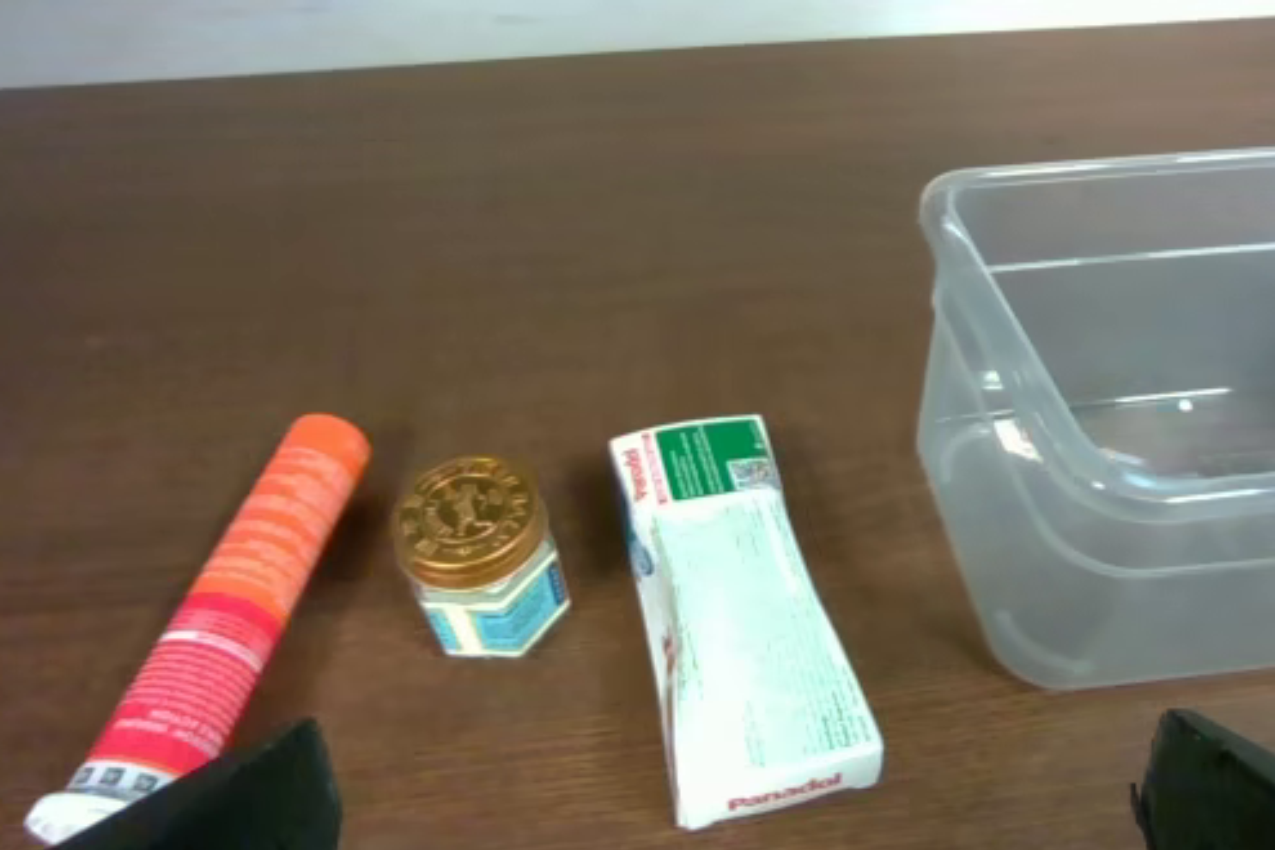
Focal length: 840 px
Question: please estimate depth for the container at pixel [1211, 519]
In mm, please. Number only.
Answer: 173

Question: How long does the jar measure from end to end, in mm? Number only.
Answer: 59

Question: I need the width of the jar. In mm, please. Number only.
Answer: 39

